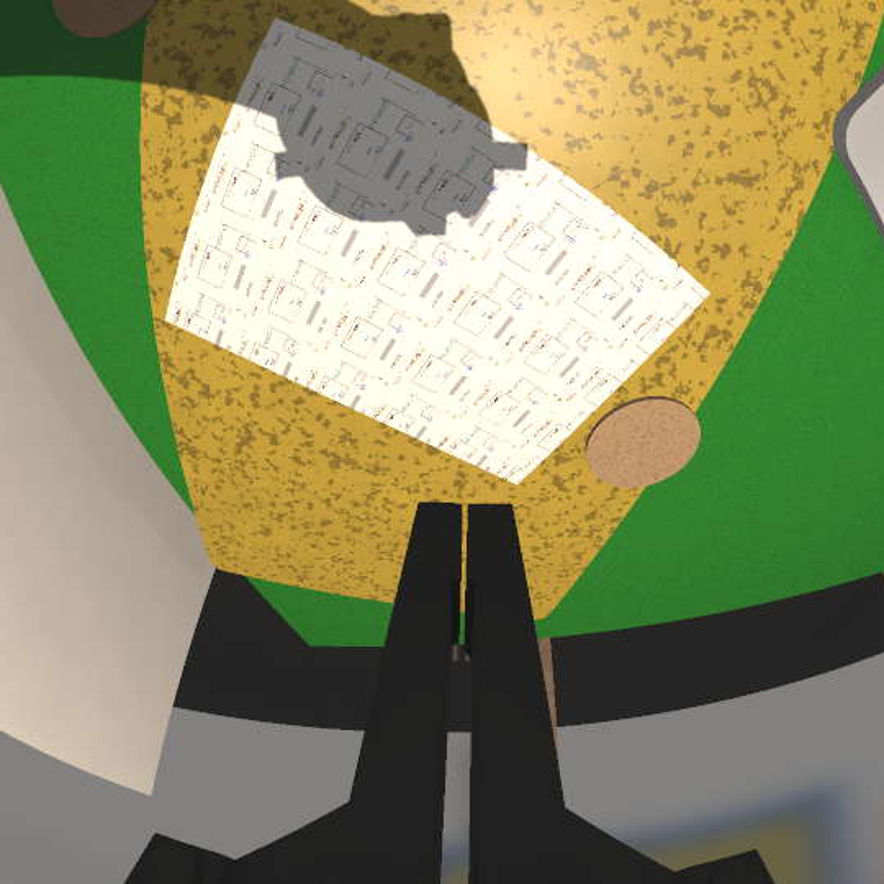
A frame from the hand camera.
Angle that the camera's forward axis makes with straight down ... 43 deg
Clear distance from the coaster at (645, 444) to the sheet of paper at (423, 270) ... 0.9cm
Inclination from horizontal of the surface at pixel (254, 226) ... 0 deg
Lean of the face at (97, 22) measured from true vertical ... 90 deg
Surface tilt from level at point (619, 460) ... 0 deg
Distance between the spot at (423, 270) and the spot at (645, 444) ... 21.0cm
